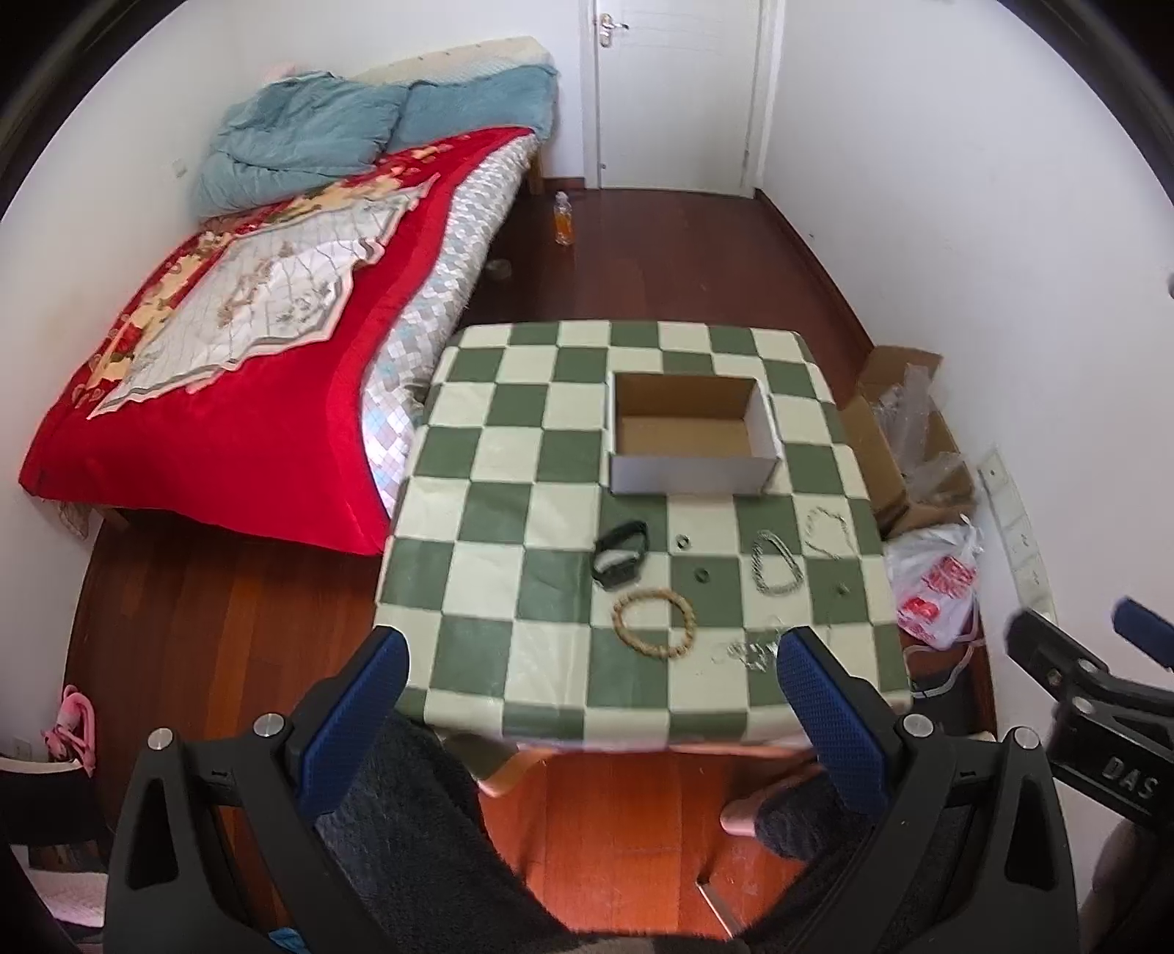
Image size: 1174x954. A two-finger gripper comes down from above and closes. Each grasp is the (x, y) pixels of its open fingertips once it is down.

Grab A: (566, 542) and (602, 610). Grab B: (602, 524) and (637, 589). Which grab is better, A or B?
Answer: B

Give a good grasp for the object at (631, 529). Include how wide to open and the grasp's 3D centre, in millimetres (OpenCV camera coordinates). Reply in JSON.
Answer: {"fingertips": [[604, 528], [637, 584]], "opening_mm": 72, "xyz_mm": [30, 59, 459]}

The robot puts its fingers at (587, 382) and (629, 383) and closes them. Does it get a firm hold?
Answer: No

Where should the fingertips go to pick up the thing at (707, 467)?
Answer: [[588, 432], [633, 431]]

